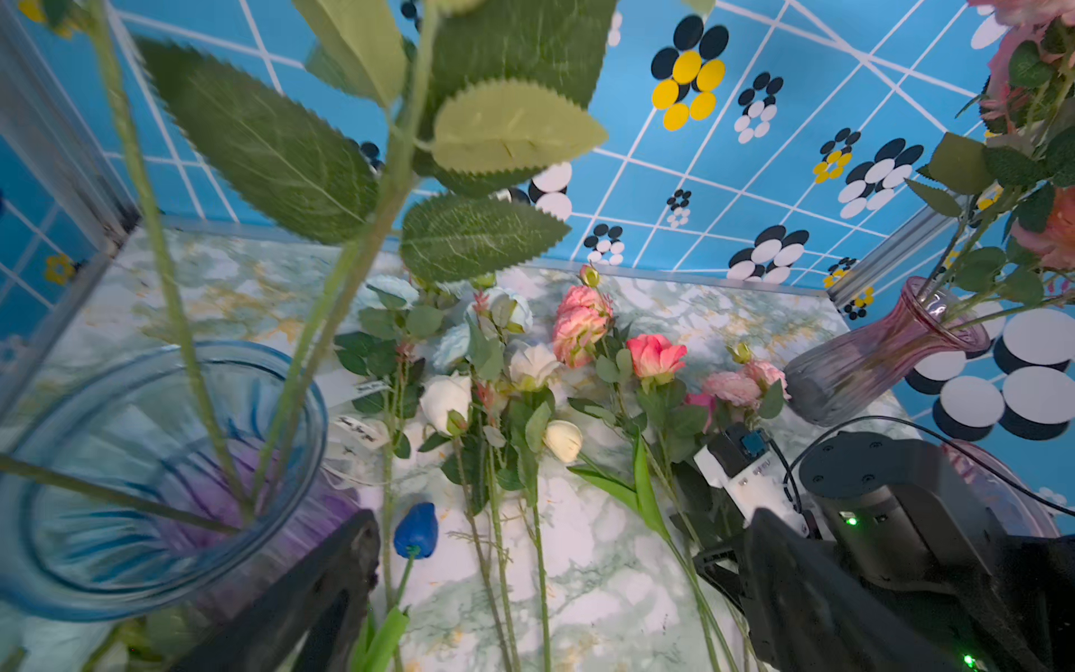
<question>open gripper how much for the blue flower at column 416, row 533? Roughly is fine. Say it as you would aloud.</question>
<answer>four centimetres</answer>
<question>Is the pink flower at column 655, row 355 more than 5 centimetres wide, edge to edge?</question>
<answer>yes</answer>
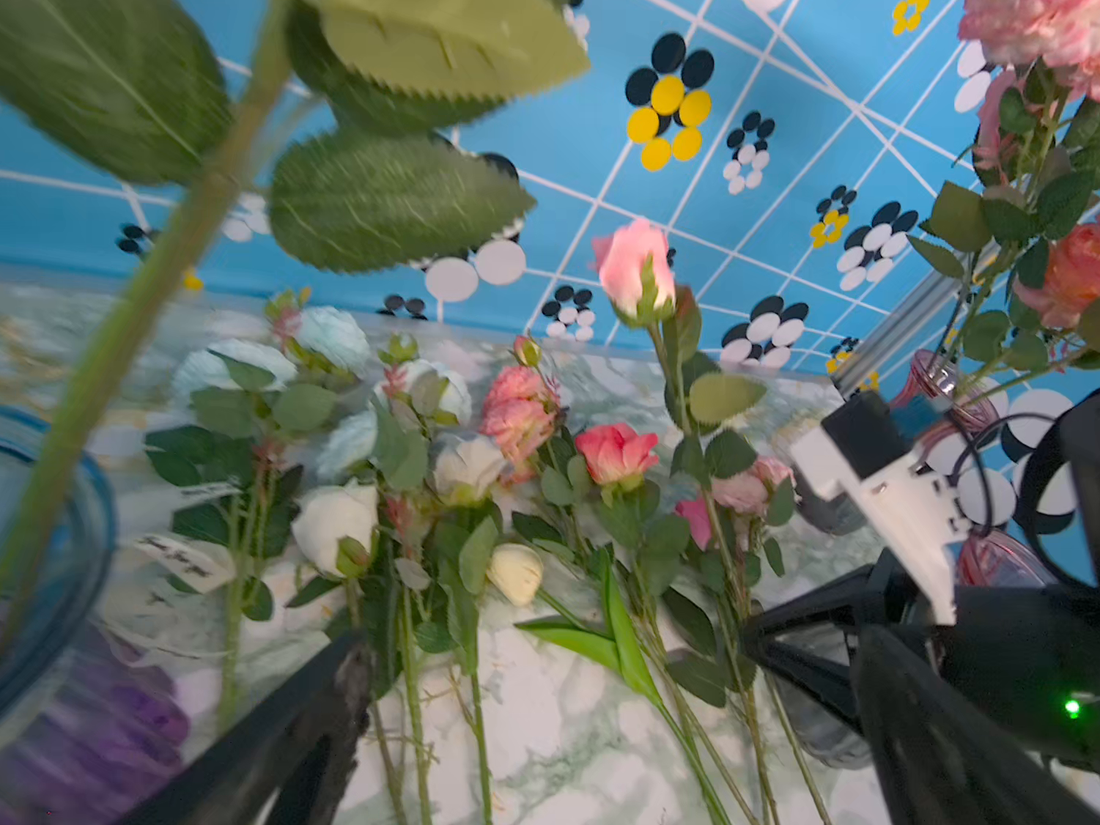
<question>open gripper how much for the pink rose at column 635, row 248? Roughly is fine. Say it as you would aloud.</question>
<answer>four centimetres</answer>
